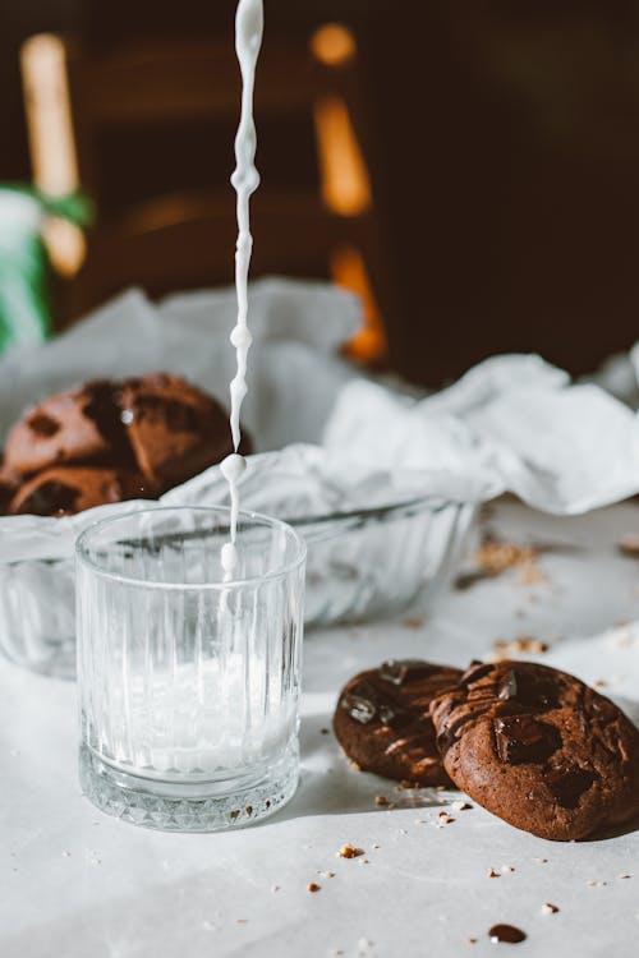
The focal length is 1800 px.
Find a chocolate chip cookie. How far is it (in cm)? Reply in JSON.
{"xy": [394, 719], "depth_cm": 59.3}
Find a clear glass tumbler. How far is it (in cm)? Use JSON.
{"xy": [189, 668], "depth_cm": 57.6}
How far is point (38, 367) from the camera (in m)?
0.801
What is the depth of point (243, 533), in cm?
61.0
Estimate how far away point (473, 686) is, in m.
0.592
